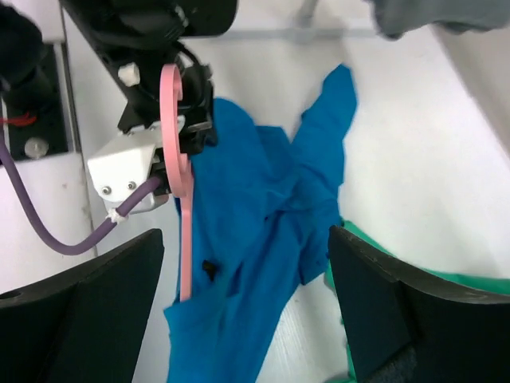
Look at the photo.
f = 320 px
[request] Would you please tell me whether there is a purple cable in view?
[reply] Yes, there is a purple cable on the left side.
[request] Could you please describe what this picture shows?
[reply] Two dark gripper fingers are in the foreground above a white surface with crumpled blue fabric and some green material, while a black robotic mechanism with a pink part and a purple cable is on the left.
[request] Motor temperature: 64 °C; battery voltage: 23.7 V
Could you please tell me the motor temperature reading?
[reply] The motor temperature is 64 °C.
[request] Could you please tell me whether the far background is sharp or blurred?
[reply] Somewhat blurred
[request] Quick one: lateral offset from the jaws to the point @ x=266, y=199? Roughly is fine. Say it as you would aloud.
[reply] Two centimetres to the right
